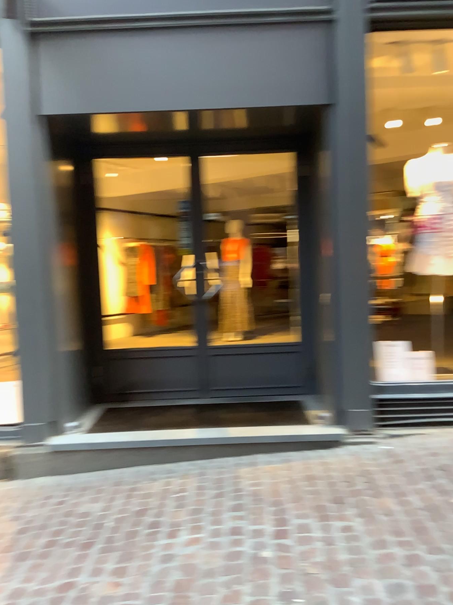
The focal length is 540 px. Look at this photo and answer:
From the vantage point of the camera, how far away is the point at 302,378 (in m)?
4.76

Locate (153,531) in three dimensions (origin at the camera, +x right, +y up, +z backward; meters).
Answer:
(-0.38, -1.17, -2.76)

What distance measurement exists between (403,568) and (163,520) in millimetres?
1253

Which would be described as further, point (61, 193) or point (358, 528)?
point (61, 193)

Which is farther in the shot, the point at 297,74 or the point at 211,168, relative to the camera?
the point at 211,168

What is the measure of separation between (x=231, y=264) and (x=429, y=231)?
64.8 inches

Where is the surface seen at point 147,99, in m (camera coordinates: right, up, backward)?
(-0.53, 1.37, -3.64)

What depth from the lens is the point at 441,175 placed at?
3858 mm

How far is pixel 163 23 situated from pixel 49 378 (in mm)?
2544

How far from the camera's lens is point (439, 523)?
252 cm

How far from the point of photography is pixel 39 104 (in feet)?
12.1

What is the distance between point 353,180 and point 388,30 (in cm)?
110

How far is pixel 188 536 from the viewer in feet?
8.76

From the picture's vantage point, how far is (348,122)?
359 cm

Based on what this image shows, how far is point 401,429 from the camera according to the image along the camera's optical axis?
3734mm

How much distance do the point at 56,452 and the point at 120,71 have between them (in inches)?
106

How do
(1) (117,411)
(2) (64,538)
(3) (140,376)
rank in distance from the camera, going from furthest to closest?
(3) (140,376)
(1) (117,411)
(2) (64,538)

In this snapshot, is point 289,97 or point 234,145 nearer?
point 289,97

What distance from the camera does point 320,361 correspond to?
4719mm

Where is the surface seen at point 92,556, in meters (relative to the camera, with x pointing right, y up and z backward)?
(-0.64, -1.21, -2.57)

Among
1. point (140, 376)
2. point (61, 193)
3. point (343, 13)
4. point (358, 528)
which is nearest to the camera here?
point (358, 528)

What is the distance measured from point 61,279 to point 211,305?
134 cm

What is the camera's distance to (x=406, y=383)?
12.7 feet
